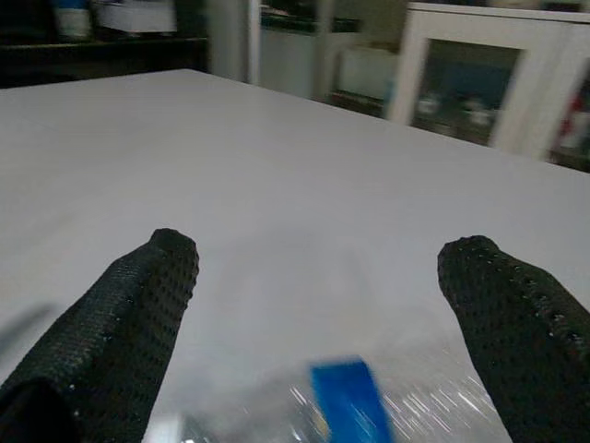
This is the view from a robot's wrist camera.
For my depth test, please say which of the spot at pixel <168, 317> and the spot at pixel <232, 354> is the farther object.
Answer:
spot at pixel <232, 354>
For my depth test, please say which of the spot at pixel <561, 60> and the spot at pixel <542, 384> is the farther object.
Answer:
spot at pixel <561, 60>
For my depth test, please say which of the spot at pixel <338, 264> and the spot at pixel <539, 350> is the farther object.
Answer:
spot at pixel <338, 264>
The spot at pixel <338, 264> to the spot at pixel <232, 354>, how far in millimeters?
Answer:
106
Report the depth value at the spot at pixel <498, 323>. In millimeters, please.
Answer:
76
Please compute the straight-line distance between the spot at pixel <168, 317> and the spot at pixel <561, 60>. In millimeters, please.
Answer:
991
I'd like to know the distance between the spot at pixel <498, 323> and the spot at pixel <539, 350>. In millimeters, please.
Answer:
12
